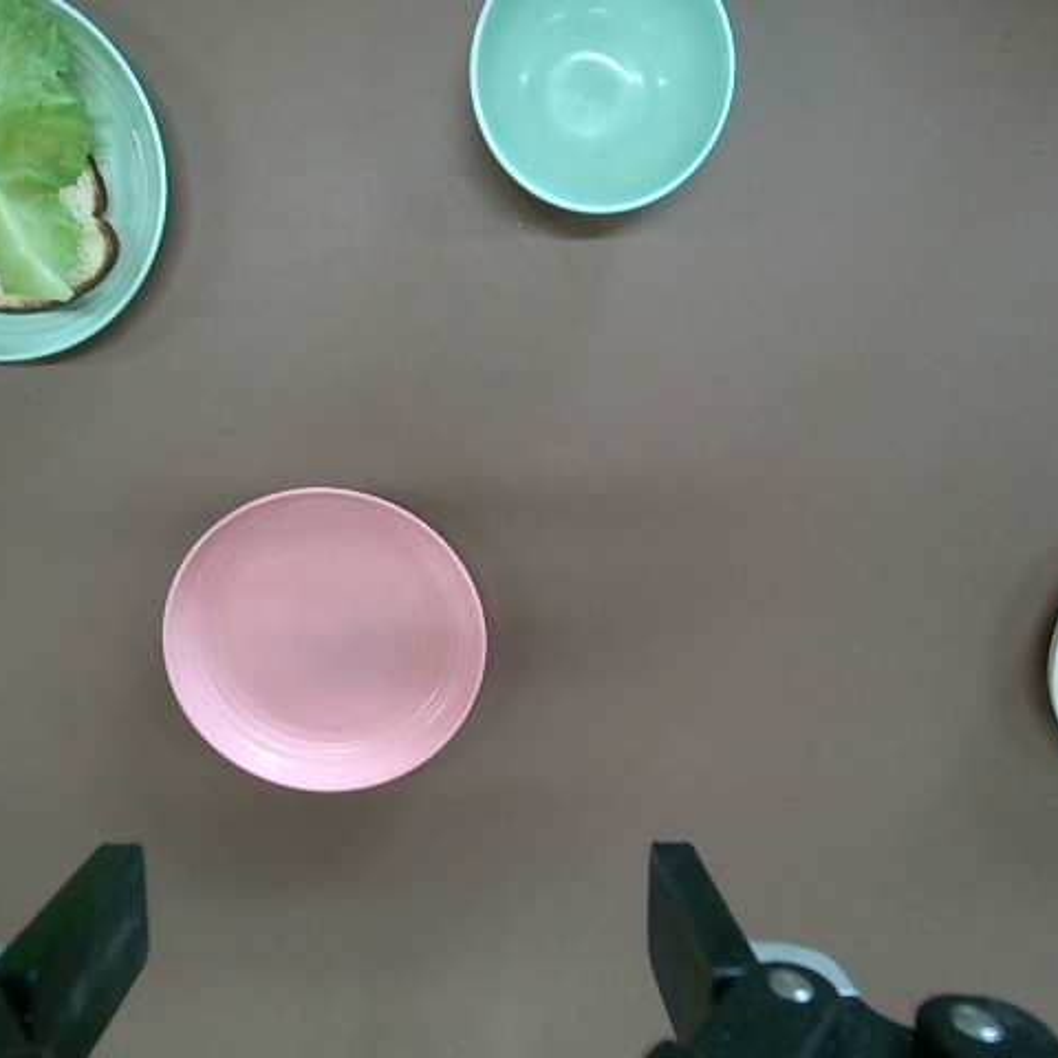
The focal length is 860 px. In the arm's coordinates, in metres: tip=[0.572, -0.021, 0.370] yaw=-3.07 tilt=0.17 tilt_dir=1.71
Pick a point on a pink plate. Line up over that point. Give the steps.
Pink plate: pixel (325, 642)
Going straight down, the gripper lands at: (429, 484)
Gap right in the picture: about -0.069 m
Gap up in the picture: about -0.100 m
Picture right, in the arm's axes = (cos(yaw), sin(yaw)) = (cos(-3.07), sin(-3.07)) = (-0.997, -0.072)
Picture up, in the arm's axes = (-sin(yaw), cos(yaw)) = (0.072, -0.997)
Move = gap right * picture right + gap up * picture up = -0.069 * (-0.997, -0.072) + (-0.100) * (0.072, -0.997) = (0.062, 0.105) m
Goal = tip + move = (0.572, -0.021) + (0.062, 0.105) = (0.634, 0.084) m
Distance to move = sqrt(0.062^2 + 0.105^2) = 0.122 m
Lined up before the move (within 0.02 m)? 0.122 >= 0.02, so no
